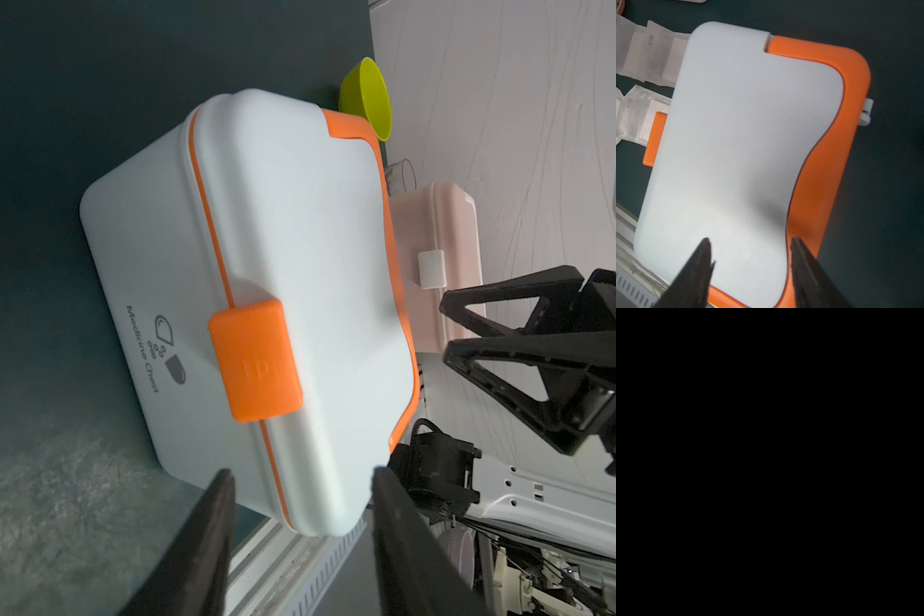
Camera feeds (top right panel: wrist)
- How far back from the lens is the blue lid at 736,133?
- Close to 13.7 centimetres.
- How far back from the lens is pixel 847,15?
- Close to 28.4 centimetres.
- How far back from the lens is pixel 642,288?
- Close to 30.1 centimetres.
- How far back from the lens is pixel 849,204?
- Close to 27.9 centimetres.
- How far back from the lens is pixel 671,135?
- Close to 14.1 centimetres.
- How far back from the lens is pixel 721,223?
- Close to 13.5 centimetres.
